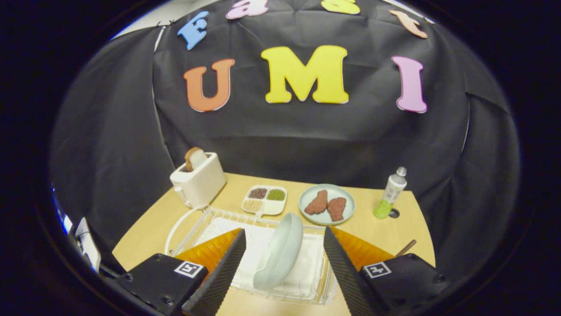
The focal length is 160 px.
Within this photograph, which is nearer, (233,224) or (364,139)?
(233,224)

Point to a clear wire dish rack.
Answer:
[308,288]

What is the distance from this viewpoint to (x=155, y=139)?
78.6 centimetres

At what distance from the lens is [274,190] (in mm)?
626

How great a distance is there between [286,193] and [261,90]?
1.651ft

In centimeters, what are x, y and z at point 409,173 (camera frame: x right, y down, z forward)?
(68.5, 7.8, 63.2)

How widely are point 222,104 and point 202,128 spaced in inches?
7.67

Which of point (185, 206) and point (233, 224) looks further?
point (185, 206)

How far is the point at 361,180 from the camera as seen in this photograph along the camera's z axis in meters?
0.726

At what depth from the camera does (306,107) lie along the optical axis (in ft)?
2.047

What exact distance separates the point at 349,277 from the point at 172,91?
1051 millimetres

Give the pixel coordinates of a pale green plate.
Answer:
(280,251)

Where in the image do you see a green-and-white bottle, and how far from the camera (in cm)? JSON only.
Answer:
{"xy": [389, 194], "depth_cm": 39.5}

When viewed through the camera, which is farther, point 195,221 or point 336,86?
point 336,86

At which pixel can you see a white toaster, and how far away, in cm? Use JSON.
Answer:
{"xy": [198, 181], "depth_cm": 49.7}

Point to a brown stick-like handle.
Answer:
(406,248)

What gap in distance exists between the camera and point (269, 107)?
2.145 ft

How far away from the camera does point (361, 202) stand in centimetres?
53.5

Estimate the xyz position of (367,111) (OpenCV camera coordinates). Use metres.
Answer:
(0.361, -0.230, 0.568)

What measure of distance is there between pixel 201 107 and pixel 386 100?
2.851ft

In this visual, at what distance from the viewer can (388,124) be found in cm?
56.5

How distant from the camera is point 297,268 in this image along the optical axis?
0.975 ft
